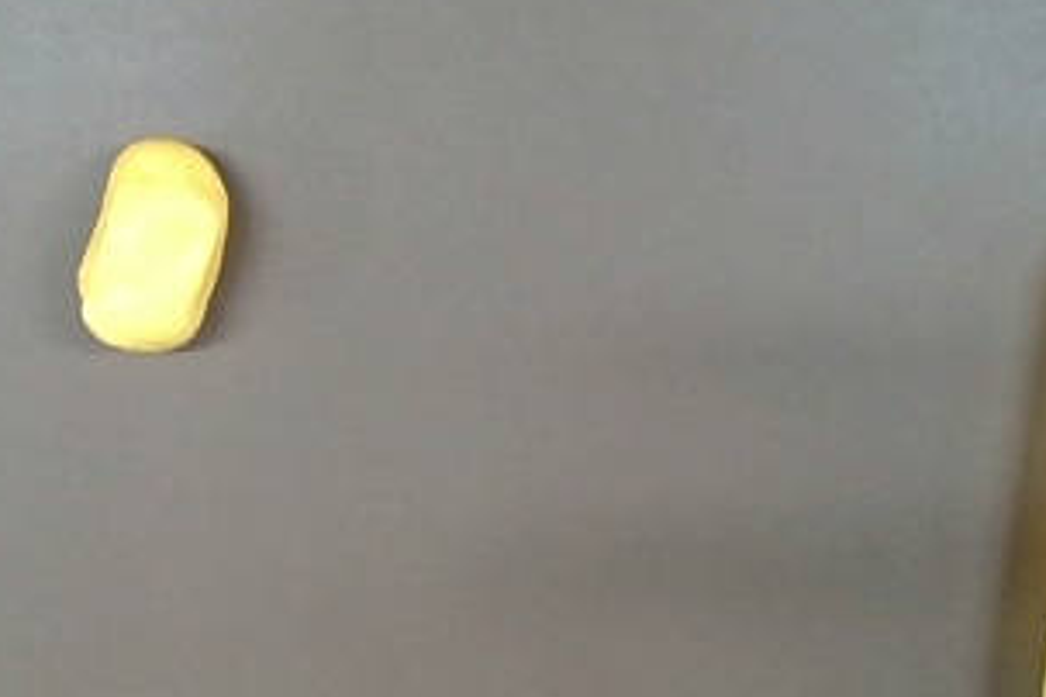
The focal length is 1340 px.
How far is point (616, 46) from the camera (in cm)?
58.8
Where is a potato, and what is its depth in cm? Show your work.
Position in the image: (163, 250)
Edges: (127, 349), (189, 148)
Apparent span = sqrt((189 - 127)^2 + (349 - 148)^2) = 210 px
True span: about 9.0 cm
Depth = focal length * true span / apparent span = 1340 * 9.0 / 210 = 57.4 cm
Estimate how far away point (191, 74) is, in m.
0.60
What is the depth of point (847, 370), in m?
0.61
